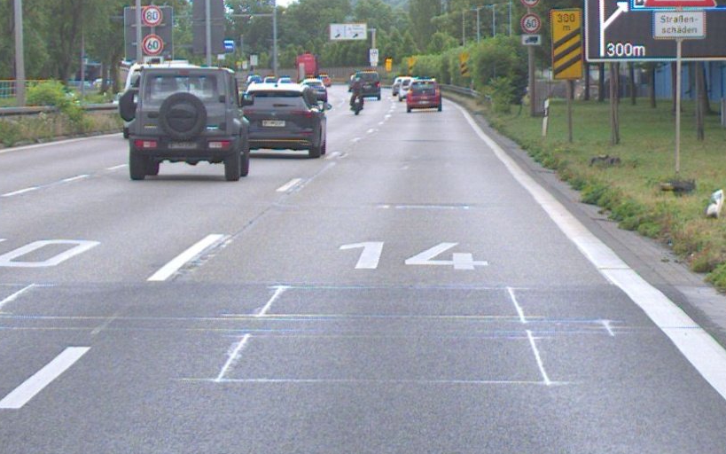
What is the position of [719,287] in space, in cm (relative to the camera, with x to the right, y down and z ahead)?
(259, 44, 2201)

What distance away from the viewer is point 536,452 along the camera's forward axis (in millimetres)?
12202

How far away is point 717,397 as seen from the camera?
14.5 m

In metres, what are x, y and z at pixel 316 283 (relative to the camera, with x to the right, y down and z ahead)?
(-0.34, 0.40, 22.07)

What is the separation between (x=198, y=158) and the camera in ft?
145

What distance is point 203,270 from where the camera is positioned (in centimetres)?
2318

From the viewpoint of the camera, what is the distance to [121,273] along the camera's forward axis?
2305 cm

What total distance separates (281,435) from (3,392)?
2.13 metres

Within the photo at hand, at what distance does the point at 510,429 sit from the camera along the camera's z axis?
13.1m

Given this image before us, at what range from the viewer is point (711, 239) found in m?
26.8

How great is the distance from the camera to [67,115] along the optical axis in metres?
70.8

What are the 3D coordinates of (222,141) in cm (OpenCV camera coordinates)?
(-202, -123, 4395)

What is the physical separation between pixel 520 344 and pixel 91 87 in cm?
6301

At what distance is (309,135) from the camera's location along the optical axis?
189ft
